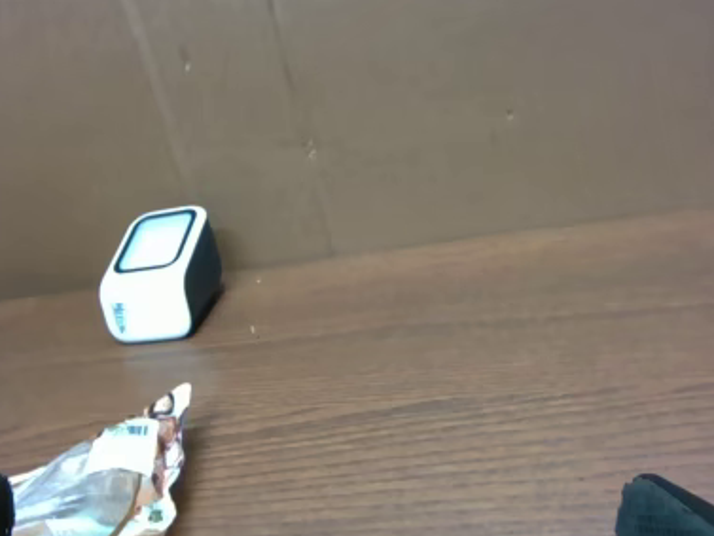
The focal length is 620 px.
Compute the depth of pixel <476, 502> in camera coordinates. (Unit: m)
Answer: 0.327
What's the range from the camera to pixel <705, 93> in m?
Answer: 0.540
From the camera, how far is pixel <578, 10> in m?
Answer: 0.526
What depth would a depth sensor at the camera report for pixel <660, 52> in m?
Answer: 0.531
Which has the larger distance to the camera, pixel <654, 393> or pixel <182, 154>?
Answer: pixel <182, 154>
